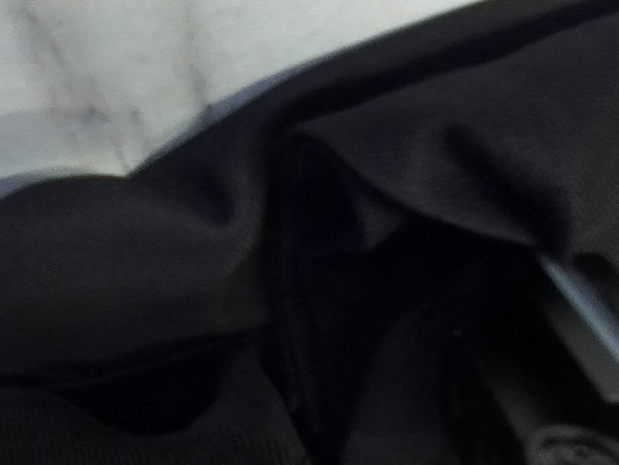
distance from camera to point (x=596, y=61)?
17.6 centimeters
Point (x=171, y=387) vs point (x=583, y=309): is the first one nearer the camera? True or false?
false
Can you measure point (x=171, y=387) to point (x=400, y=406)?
4.2 centimeters
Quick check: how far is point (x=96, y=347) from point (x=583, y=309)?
8.1 centimeters
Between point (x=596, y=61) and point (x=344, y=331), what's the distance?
5.9 centimeters
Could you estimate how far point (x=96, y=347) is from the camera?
18.0 centimeters
